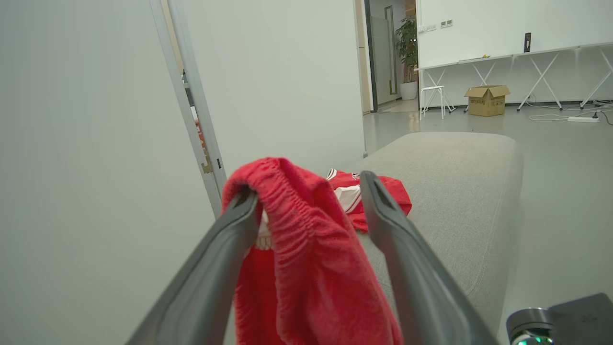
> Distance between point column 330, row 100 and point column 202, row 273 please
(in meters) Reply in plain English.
A string stretched from point column 330, row 100 to point column 202, row 273 would measure 1.227 meters.
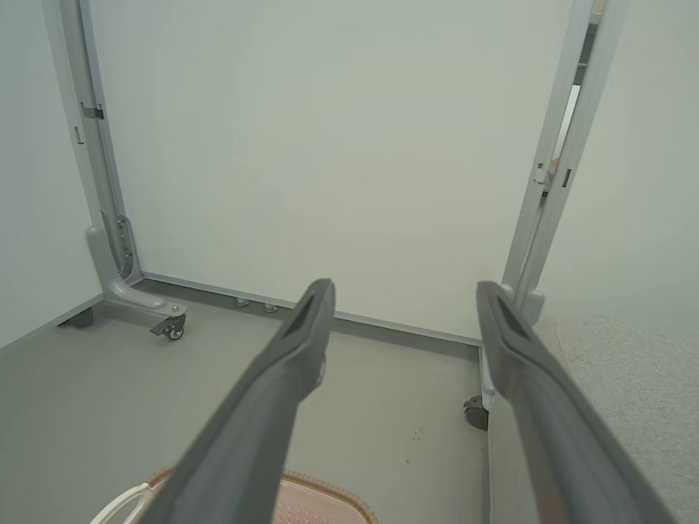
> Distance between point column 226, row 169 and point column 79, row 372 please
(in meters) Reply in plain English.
A string stretched from point column 226, row 169 to point column 79, row 372 would measure 0.539 meters.
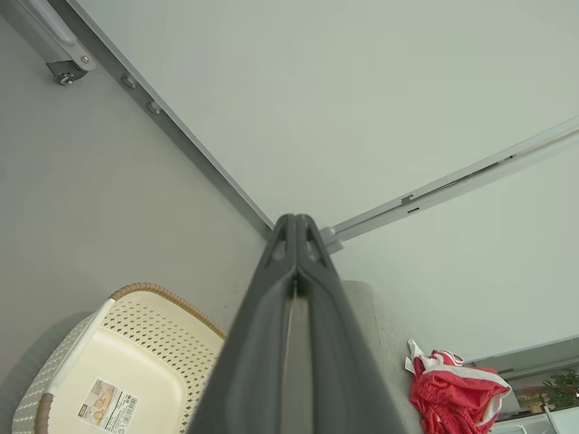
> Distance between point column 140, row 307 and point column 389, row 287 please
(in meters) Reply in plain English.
A string stretched from point column 140, row 307 to point column 389, row 287 would measure 0.902 meters.
